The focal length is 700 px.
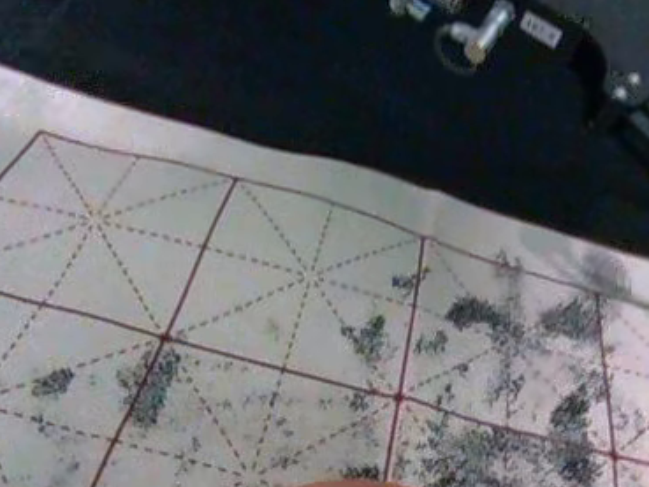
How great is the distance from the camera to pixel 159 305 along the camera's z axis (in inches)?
11.72

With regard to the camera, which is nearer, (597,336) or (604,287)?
(597,336)

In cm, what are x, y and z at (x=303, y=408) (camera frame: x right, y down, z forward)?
(-0.8, 6.6, 27.6)

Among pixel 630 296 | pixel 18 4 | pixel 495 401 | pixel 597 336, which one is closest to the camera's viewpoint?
pixel 495 401

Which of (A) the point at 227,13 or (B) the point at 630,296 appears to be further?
(A) the point at 227,13

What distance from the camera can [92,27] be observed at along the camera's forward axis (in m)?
0.43

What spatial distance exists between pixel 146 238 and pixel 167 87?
118mm

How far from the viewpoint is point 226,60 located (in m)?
0.43

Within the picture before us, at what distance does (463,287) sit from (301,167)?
0.11 meters

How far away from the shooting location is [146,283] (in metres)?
0.30

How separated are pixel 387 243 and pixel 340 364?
79 millimetres

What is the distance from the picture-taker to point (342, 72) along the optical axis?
450 millimetres

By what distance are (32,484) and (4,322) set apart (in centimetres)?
7.0

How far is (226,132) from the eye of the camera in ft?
1.26

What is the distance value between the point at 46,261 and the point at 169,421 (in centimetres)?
9.3

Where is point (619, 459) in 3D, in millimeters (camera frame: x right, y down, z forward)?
(128, 94, 282)

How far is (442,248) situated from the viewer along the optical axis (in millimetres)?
354

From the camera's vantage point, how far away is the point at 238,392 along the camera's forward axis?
0.28m

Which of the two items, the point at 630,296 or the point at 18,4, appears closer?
the point at 630,296

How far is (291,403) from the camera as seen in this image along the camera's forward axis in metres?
0.28

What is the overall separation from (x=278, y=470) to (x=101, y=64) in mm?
260

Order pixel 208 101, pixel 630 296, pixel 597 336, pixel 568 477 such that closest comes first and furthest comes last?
pixel 568 477 < pixel 597 336 < pixel 630 296 < pixel 208 101

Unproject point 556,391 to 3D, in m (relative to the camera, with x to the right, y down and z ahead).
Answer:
(0.106, 0.067, 0.303)
